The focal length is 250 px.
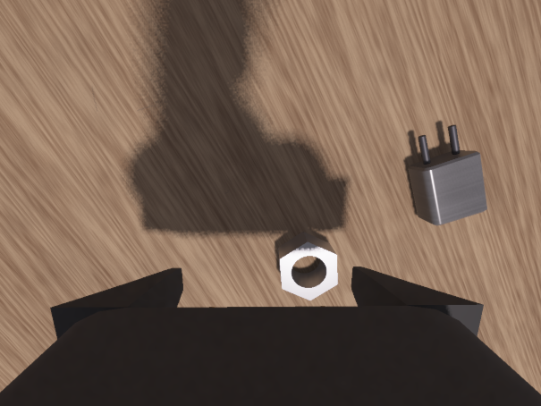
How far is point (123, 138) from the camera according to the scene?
169 millimetres

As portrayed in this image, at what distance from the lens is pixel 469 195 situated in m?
0.159

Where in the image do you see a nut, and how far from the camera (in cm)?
(311,279), 18.5 cm

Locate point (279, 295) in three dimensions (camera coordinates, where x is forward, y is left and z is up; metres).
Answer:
(0.199, -0.007, -0.073)

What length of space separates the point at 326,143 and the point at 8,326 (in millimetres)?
288

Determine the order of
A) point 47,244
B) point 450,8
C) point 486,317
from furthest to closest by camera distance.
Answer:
point 486,317
point 47,244
point 450,8

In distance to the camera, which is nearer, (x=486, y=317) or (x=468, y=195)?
(x=468, y=195)

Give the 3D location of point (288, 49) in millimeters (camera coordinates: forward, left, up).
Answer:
(159, -11, 95)

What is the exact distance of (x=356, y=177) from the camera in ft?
0.585

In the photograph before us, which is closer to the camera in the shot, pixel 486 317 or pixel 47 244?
pixel 47 244

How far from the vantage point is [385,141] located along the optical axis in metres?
0.173

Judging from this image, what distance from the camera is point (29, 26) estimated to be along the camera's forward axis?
0.502 ft

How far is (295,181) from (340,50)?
0.281 feet

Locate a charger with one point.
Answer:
[448, 183]

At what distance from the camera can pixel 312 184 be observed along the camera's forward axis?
17.9cm

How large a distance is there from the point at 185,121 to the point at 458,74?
0.178m

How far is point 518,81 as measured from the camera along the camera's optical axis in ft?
0.544

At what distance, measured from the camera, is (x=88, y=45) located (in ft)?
0.512

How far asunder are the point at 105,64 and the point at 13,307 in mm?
200
